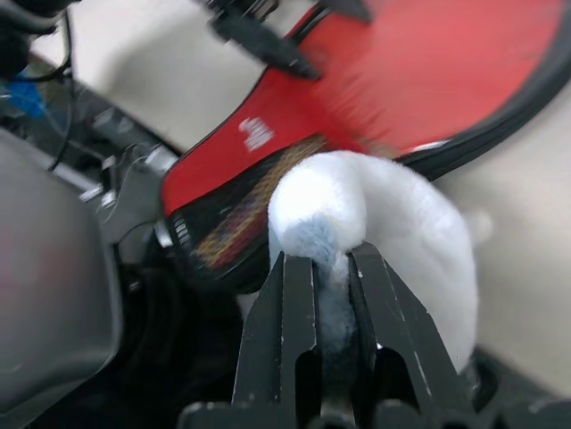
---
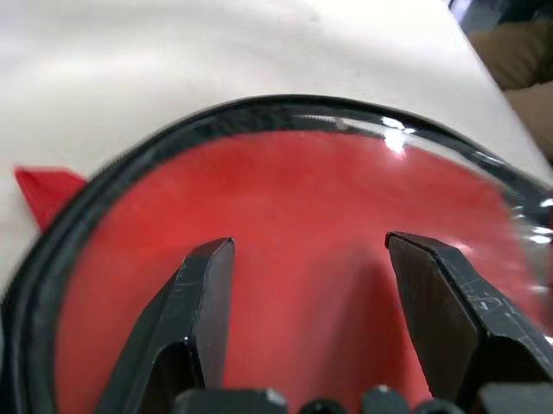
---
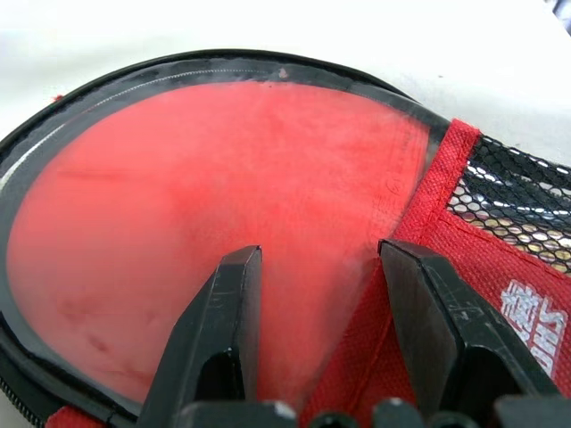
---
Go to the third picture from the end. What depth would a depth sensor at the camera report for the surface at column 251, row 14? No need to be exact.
The surface at column 251, row 14 sits 214 mm from the camera.

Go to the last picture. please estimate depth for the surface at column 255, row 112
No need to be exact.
Seen from the camera, the surface at column 255, row 112 lies at a depth of 159 mm.

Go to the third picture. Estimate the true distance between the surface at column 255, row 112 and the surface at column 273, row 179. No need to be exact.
The vector from the surface at column 255, row 112 to the surface at column 273, row 179 has a length of 43 mm.

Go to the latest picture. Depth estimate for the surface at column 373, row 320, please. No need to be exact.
The estimated depth of the surface at column 373, row 320 from the camera is 99 mm.

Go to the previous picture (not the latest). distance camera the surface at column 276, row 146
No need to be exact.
The z-distance from the camera to the surface at column 276, row 146 is 148 mm.

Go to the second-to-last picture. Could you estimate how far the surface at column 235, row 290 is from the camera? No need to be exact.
Relative to the camera, the surface at column 235, row 290 sits at a depth of 103 mm.

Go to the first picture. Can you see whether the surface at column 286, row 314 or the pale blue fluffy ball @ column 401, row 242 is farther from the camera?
Depth comparison of the surface at column 286, row 314 and the pale blue fluffy ball @ column 401, row 242: the farther is the pale blue fluffy ball @ column 401, row 242.

